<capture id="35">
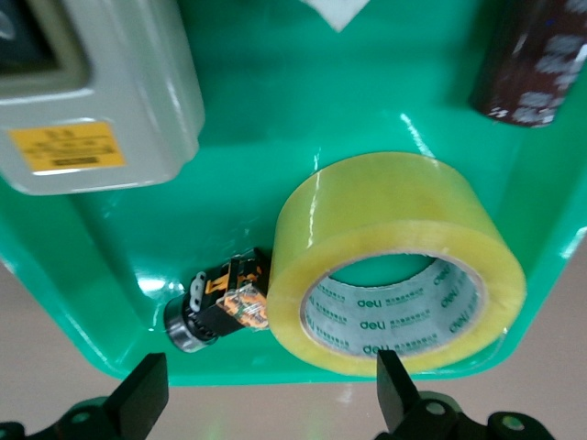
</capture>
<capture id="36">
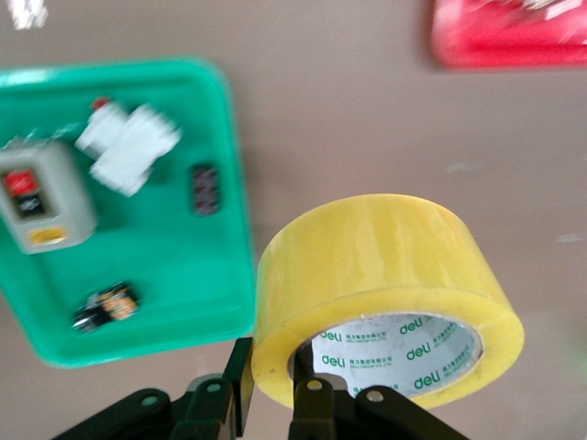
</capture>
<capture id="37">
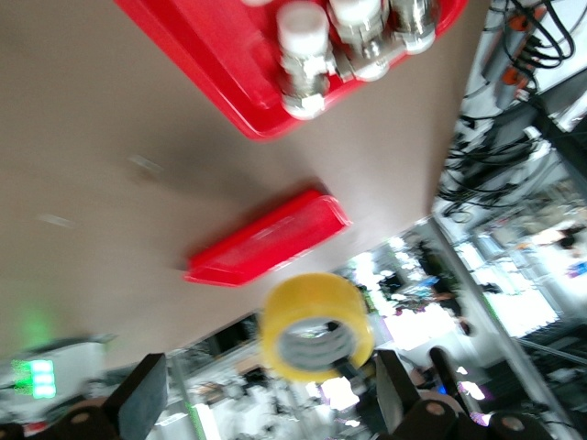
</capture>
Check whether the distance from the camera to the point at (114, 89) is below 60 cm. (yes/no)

Yes

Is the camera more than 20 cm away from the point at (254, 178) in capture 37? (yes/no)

Yes

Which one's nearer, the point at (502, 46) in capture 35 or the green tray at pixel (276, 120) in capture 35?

It's the point at (502, 46) in capture 35.

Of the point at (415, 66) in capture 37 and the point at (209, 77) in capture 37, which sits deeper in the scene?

That's the point at (415, 66) in capture 37.

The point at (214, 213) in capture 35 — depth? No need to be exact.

It's 18 cm away.

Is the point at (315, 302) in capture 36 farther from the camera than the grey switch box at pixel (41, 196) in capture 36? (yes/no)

No

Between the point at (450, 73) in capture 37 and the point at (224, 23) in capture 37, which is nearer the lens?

The point at (224, 23) in capture 37 is nearer the lens.

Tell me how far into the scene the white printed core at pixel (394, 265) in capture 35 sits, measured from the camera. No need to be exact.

About 21 cm from the camera.

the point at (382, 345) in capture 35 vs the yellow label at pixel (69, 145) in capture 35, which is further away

The point at (382, 345) in capture 35 is further.

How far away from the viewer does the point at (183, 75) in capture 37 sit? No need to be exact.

Approximately 32 cm.

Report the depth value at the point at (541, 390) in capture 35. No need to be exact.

Around 30 cm.

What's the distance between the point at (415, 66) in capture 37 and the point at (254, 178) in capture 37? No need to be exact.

It comes to 27 cm.

